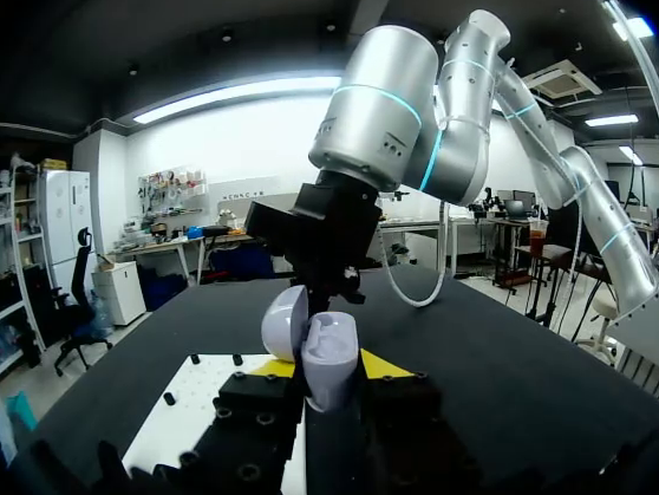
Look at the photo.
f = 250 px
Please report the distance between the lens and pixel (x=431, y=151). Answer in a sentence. Pixel (x=431, y=151) lies at roughly 0.24 meters from the camera.
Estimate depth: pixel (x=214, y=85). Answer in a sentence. The camera is separated from pixel (x=214, y=85) by 2.27 meters.
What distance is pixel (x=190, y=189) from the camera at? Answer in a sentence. The distance between the lens and pixel (x=190, y=189) is 2.85 meters.
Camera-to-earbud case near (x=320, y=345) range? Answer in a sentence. As far as I can tell, the earbud case near (x=320, y=345) is 0.10 meters from the camera.
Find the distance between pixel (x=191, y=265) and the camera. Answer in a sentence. Looking through the camera, pixel (x=191, y=265) is about 2.80 meters away.
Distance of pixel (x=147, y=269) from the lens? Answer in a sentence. Along the camera's viewing axis, pixel (x=147, y=269) is 2.64 meters out.
